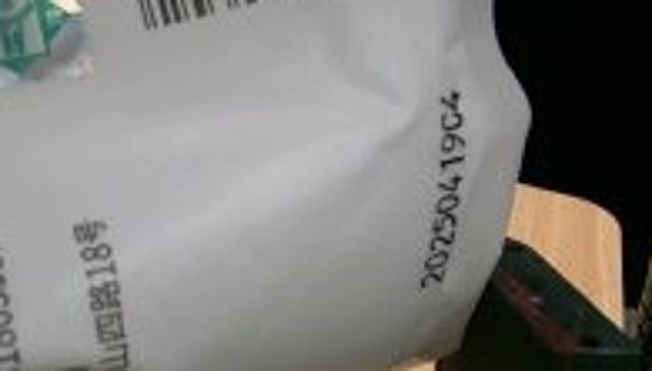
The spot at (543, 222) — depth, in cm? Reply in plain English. About 39.2 cm.
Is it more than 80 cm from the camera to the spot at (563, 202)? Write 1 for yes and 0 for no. 0
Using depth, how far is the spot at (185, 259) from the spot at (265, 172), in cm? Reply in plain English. Somewhere around 1.0 cm.
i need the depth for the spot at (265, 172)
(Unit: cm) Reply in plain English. Around 6.4 cm.
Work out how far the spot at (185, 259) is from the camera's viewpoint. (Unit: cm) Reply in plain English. It's about 6.1 cm away.
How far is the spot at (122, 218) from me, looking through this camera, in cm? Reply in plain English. 6.2 cm or so.
